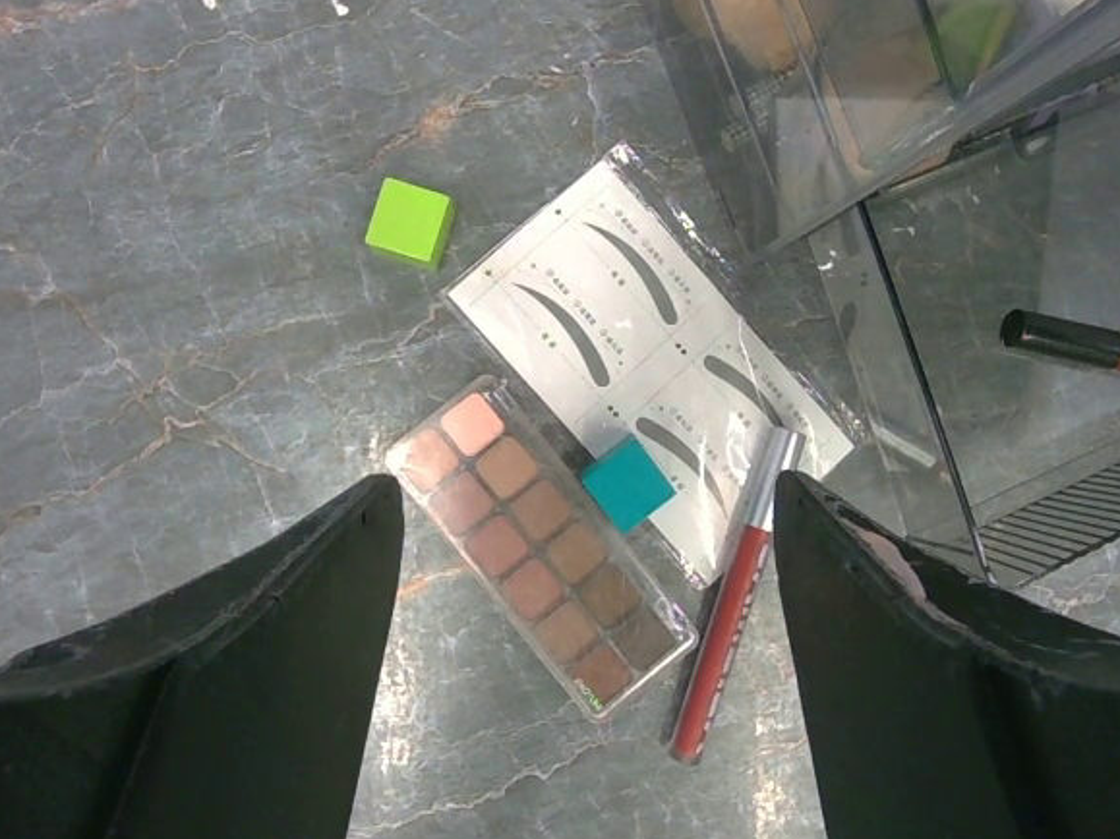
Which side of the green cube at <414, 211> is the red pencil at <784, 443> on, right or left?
right
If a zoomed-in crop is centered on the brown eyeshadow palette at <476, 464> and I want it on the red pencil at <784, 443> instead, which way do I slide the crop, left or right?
right
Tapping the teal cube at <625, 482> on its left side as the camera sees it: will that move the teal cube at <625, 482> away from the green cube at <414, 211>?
yes
